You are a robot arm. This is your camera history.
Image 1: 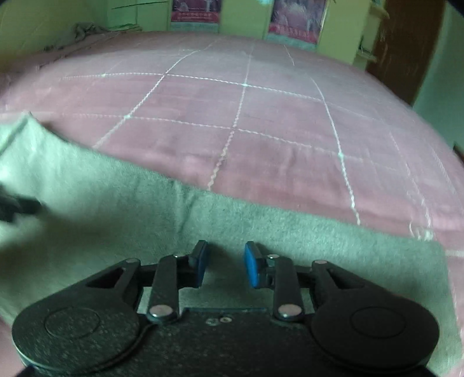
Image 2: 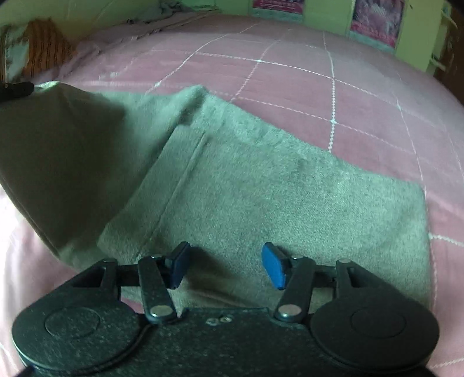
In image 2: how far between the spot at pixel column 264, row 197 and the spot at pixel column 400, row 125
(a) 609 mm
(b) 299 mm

b

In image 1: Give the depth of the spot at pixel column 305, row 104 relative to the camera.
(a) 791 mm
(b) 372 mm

b

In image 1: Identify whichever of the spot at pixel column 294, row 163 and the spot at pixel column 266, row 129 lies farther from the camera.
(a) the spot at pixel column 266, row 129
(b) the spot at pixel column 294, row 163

a

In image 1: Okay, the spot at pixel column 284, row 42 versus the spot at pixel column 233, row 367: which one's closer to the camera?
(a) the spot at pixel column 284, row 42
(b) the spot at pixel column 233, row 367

b

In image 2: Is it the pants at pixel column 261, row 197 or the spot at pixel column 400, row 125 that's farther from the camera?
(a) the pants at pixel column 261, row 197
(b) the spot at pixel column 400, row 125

b

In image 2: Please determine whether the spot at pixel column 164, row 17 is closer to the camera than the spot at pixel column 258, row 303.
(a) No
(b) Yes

a

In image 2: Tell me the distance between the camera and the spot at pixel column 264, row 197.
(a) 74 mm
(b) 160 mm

b

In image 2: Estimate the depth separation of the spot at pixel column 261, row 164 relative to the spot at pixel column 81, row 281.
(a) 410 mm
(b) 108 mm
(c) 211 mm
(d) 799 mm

b

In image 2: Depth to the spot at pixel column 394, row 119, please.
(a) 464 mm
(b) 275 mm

b

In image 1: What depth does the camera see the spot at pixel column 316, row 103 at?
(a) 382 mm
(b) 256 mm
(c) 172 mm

a

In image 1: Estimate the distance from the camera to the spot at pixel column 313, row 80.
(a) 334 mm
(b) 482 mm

b

